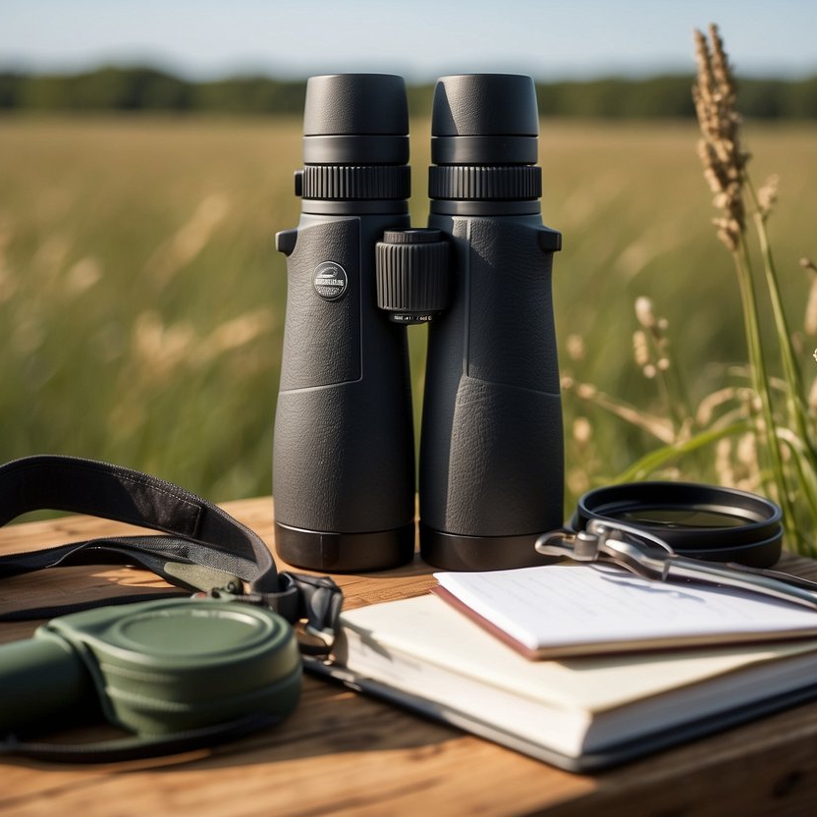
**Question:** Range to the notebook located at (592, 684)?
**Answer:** 0.525 m

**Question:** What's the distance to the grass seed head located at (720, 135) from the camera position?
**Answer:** 0.741 m

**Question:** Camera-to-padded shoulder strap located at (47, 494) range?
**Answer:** 0.679 m

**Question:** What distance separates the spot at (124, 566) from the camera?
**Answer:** 0.688 m

